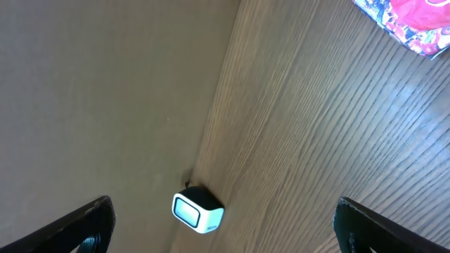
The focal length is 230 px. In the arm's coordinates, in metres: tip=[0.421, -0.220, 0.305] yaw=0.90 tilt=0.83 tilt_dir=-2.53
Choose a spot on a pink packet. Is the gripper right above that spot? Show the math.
Pink packet: at (415, 21)
Spot straight below the gripper: (392, 118)
Gap right in the image ≈ 0.015 m
Gap up in the image ≈ 0.110 m
Image right, in the arm's axes = (cos(yaw), sin(yaw)) = (cos(0.90), sin(0.90)) = (0.622, 0.783)
Image up, in the arm's axes = (-sin(yaw), cos(yaw)) = (-0.783, 0.622)
Move = gap right × image right + gap up × image up = 0.015 × (0.622, 0.783) + 0.110 × (-0.783, 0.622) = (-0.077, 0.080) m
New position = tip + move = (0.421, -0.220) + (-0.077, 0.080) = (0.344, -0.140) m
Distance to move = √((-0.077)² + 0.080²) = 0.111 m
Lined up (within 0.02 m)? 0.111 ≥ 0.02, so no
